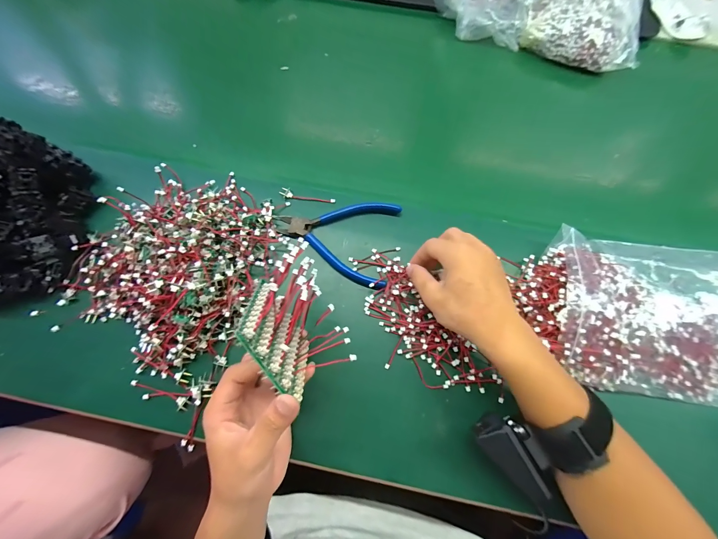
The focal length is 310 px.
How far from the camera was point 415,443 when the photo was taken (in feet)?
0.99

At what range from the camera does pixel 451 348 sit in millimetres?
321

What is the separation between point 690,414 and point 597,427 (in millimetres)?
208

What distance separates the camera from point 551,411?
234 mm

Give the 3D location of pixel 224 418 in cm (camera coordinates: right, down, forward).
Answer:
(-11.0, 12.1, 25.1)

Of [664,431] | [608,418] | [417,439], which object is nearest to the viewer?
[608,418]

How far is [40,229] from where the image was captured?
32.4cm

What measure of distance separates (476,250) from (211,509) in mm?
307

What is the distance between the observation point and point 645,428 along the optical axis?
1.179 ft

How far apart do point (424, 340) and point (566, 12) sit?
1.741 feet

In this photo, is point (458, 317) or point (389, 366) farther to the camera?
point (389, 366)

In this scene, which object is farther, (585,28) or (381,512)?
(585,28)

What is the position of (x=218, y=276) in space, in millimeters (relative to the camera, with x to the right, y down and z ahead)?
(-148, 7, 325)

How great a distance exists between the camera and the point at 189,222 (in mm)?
329

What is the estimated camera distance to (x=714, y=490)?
0.31 metres

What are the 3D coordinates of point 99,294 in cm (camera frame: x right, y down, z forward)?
(-27.5, 2.6, 32.5)

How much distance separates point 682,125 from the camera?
83.2 centimetres

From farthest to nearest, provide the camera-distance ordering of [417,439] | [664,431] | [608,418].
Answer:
[664,431] > [417,439] > [608,418]

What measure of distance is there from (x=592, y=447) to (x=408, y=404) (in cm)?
14.9

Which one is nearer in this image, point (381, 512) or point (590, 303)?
point (590, 303)

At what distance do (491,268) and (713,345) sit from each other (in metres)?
0.27

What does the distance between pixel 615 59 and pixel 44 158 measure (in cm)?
75.5

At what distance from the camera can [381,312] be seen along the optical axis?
338 mm
